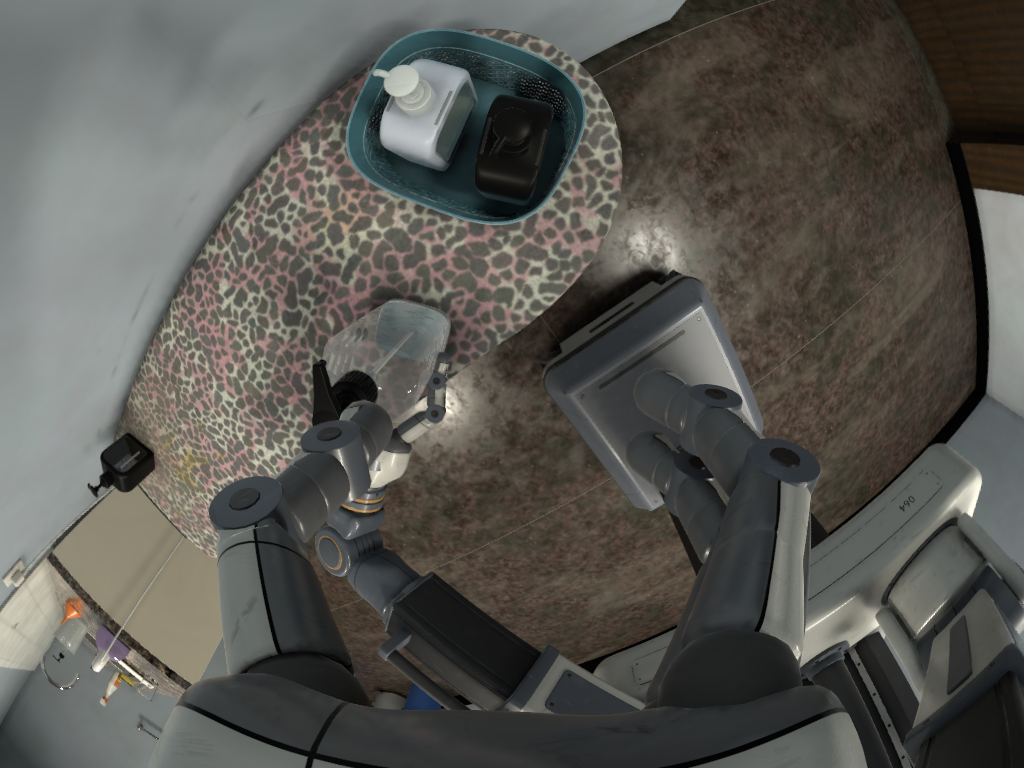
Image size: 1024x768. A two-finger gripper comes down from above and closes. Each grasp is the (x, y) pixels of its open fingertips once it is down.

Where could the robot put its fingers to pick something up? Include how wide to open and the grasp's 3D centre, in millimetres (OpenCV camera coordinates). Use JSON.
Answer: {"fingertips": [[472, 141], [554, 158]], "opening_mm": 75, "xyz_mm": [1, -210, 307]}

